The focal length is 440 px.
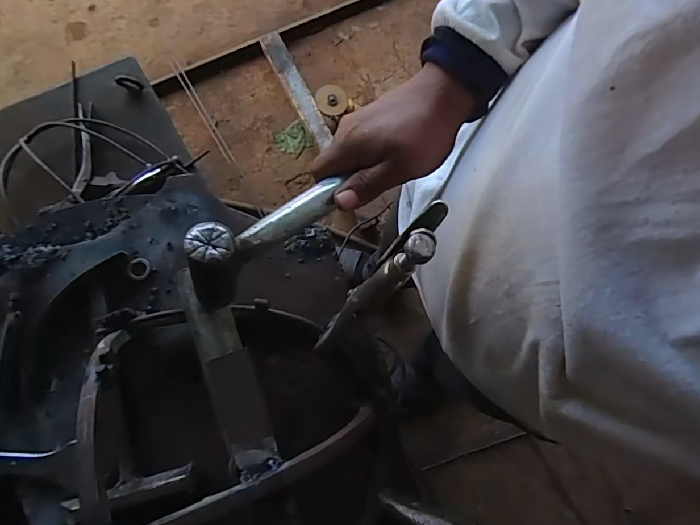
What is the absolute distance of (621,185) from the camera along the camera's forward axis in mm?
187

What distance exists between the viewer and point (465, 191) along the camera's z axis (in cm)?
28.1

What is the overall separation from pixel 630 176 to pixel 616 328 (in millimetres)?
68

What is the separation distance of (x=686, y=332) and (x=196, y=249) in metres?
0.248

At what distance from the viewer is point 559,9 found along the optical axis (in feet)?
0.987

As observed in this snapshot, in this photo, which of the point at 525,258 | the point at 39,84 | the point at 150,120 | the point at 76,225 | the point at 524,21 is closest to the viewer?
the point at 525,258

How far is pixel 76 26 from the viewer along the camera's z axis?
128.9 cm

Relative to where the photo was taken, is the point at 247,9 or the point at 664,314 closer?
the point at 664,314

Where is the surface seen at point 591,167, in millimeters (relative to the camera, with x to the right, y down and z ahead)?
(106, -42, 191)

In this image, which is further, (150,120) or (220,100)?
(220,100)

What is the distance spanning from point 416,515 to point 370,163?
24.2cm

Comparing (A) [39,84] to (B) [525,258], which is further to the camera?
(A) [39,84]

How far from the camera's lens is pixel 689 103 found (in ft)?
0.509

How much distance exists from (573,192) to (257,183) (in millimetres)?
1122

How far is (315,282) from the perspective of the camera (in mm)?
382

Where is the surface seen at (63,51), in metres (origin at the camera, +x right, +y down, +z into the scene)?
(-0.841, -0.619, 1.281)

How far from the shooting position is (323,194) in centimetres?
32.8

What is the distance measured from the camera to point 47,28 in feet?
4.220

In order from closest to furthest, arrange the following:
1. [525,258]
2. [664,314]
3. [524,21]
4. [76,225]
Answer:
[664,314]
[525,258]
[524,21]
[76,225]

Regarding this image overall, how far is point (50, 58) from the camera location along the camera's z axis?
125.9 centimetres

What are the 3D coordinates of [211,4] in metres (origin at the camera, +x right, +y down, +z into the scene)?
(-0.422, -0.786, 1.331)

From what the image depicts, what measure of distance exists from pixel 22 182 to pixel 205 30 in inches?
35.22

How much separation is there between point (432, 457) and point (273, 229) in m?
1.083
